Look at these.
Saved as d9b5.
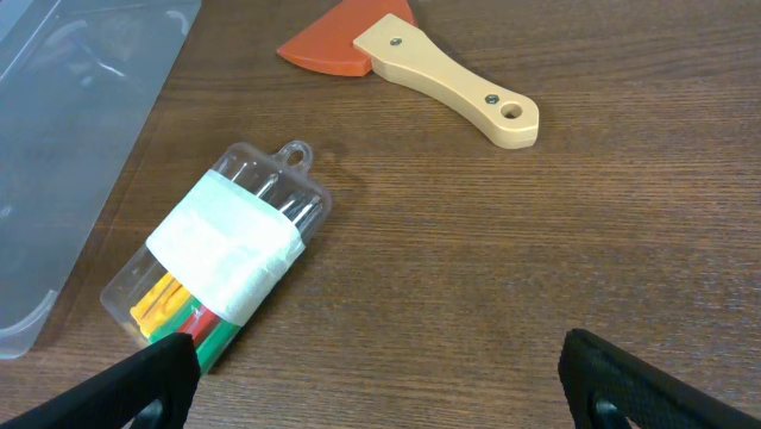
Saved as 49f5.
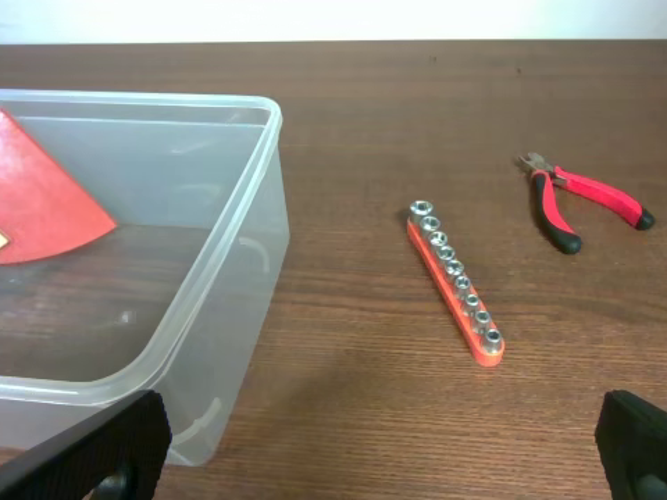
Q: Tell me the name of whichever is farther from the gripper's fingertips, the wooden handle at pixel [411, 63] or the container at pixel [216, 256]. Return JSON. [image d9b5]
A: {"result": "wooden handle"}
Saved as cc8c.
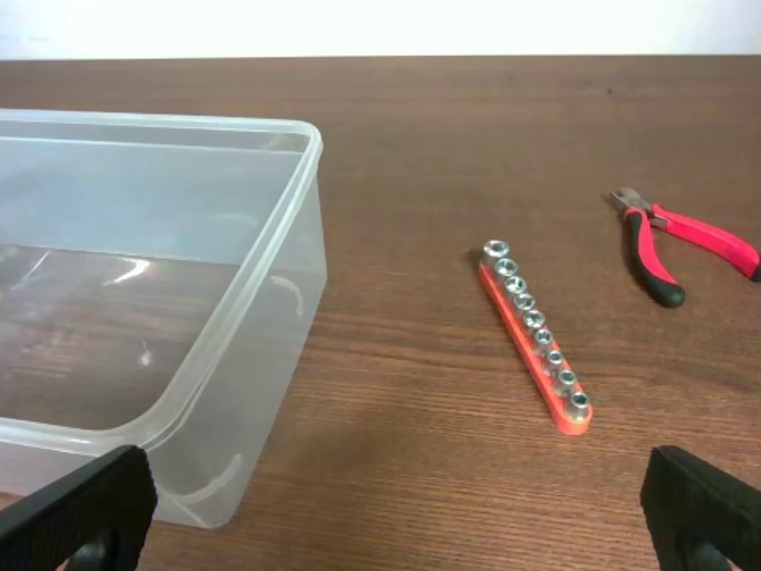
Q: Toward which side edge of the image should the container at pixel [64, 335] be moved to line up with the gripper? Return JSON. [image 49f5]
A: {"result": "right"}
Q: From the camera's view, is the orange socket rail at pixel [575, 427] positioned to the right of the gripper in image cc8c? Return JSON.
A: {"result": true}
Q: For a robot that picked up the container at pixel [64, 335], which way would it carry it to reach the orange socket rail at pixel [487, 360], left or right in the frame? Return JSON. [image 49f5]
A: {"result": "right"}
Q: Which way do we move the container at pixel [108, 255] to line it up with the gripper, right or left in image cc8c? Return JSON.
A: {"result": "right"}
